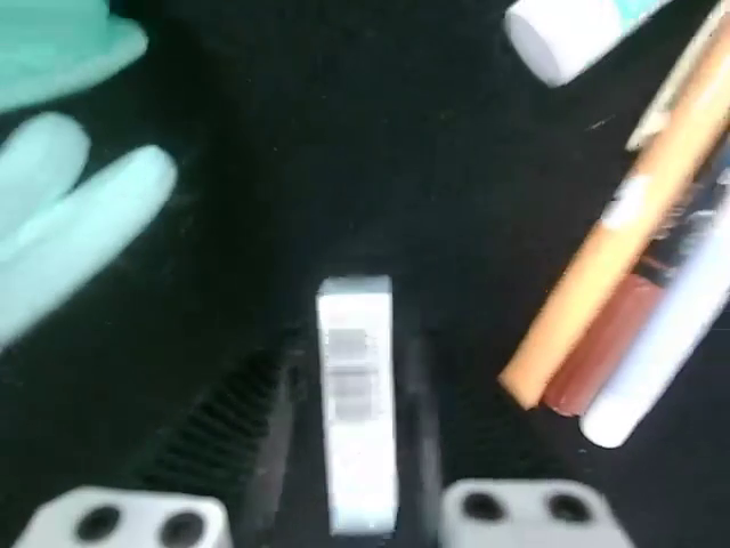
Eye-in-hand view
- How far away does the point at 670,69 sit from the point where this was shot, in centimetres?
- It's roughly 11.7 centimetres from the lens.
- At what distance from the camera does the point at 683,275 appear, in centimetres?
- Roughly 12.5 centimetres.
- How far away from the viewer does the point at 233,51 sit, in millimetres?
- The camera is 117 millimetres from the point at 233,51.
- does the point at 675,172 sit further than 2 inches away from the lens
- yes
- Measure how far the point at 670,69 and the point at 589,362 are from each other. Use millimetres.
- approx 71 millimetres
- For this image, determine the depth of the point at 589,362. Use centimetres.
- 13.0 centimetres from the camera.
